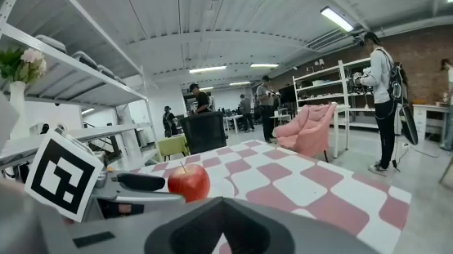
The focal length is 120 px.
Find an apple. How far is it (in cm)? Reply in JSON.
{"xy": [187, 182], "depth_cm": 20.7}
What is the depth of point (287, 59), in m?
4.434
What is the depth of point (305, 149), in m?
1.327
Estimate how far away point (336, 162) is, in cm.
156.9
